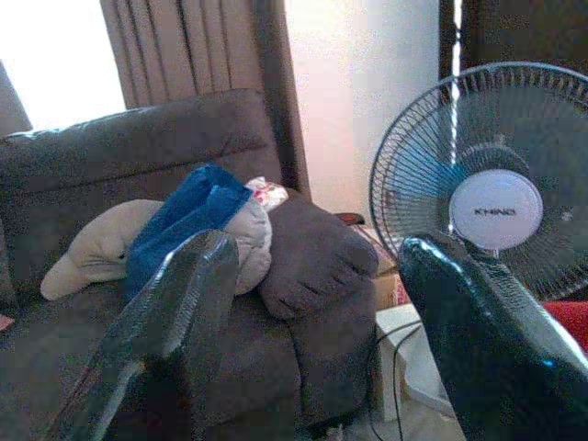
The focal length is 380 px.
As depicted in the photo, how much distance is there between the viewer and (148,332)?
61mm

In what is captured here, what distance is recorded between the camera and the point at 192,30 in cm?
134.2

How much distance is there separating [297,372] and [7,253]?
2.964 ft

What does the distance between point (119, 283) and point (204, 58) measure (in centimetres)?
86.8

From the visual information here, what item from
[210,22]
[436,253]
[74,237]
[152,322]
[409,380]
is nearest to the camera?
[152,322]

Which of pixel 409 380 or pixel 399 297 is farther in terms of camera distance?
pixel 399 297

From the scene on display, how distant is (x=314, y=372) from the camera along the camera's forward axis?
907 mm

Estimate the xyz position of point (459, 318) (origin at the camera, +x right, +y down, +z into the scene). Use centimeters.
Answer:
(3.2, 1.9, 7.1)

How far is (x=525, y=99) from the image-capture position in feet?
1.683

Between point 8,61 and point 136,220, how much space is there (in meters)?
0.752

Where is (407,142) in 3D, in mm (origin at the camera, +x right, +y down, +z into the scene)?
(173, -117, 578)

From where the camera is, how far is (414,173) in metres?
0.582

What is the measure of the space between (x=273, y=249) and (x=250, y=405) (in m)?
0.368

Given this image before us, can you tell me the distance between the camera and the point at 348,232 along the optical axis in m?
0.924

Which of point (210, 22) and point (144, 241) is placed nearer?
point (144, 241)

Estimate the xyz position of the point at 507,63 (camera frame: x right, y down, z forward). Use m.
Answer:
(0.290, -0.212, 0.506)

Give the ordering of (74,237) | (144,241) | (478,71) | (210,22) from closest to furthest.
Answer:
1. (478,71)
2. (144,241)
3. (74,237)
4. (210,22)

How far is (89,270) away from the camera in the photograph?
1.019 metres

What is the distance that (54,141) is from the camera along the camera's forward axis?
1.118 m

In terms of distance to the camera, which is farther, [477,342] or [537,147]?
[537,147]

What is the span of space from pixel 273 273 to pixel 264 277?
3.0 centimetres

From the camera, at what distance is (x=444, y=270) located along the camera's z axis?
78mm

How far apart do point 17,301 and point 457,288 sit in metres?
1.320
